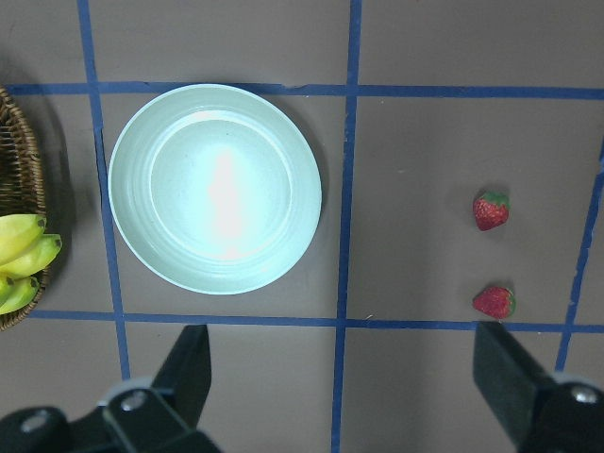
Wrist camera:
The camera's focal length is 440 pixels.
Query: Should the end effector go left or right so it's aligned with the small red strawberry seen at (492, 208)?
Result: right
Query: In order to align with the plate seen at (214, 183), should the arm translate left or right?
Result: left
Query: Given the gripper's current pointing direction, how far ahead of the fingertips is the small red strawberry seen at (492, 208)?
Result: 256 millimetres
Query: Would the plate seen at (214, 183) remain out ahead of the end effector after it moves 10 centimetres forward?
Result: yes
